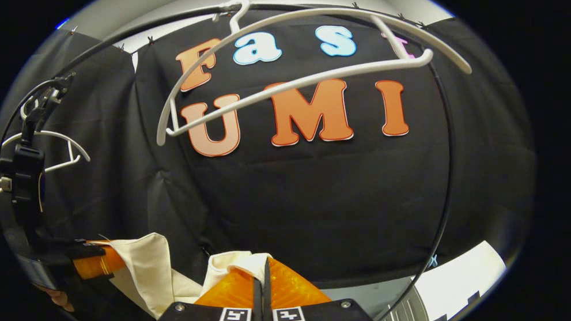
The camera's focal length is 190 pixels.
Measured from the camera, the point at (196, 264) is ninety-two centimetres away.
In this image, the depth of the point at (303, 57) is roughly seventy-nine centimetres.
The point at (270, 43) lies at roughly eighty centimetres from the camera.
The camera sees the point at (371, 95) at a depth of seventy-nine centimetres.
The depth of the point at (227, 296) is seven centimetres.
The depth of the point at (363, 298) is eighty-three centimetres.
